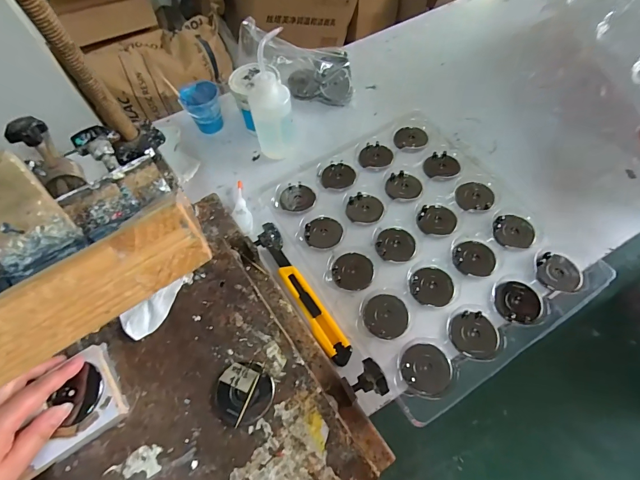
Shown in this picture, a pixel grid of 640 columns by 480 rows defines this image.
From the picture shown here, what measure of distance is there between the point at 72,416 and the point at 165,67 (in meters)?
1.414

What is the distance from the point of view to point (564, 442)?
0.915 m

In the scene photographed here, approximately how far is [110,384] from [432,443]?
87.3 centimetres

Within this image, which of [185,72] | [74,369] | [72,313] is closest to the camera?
[72,313]

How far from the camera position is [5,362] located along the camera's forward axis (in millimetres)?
112

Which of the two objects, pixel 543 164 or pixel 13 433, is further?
pixel 543 164

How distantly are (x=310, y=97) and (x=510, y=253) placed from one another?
44.0 cm

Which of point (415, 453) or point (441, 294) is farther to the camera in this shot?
point (415, 453)

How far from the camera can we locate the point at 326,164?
55.9cm

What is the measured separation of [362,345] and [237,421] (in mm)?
164

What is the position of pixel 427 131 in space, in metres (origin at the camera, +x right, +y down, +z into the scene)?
(0.180, -0.183, 0.580)

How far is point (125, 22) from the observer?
4.553 ft

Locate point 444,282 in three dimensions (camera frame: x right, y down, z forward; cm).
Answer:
(16.2, 5.6, 44.9)

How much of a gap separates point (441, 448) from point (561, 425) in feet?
1.095

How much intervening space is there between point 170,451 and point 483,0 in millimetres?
1025

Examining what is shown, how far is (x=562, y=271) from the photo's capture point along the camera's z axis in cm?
44.7

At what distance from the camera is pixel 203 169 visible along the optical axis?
1.895 feet

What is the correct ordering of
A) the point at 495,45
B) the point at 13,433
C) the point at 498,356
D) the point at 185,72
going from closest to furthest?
the point at 13,433
the point at 498,356
the point at 495,45
the point at 185,72

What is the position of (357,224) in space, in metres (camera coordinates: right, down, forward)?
(0.055, -0.024, 0.507)

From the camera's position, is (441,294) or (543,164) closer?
(441,294)

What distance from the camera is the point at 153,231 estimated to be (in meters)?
0.122

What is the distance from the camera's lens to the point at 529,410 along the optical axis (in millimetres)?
960

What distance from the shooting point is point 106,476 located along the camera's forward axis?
308 mm
